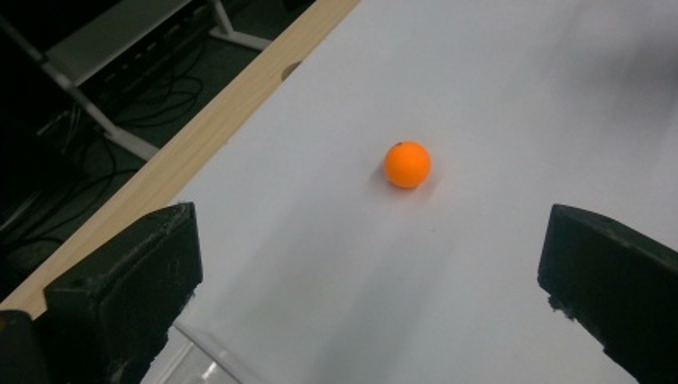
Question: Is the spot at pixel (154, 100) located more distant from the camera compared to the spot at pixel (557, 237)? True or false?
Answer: True.

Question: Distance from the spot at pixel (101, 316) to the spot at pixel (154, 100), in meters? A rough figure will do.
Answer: 1.84

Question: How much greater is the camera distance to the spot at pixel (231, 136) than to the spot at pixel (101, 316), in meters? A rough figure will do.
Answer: 0.34

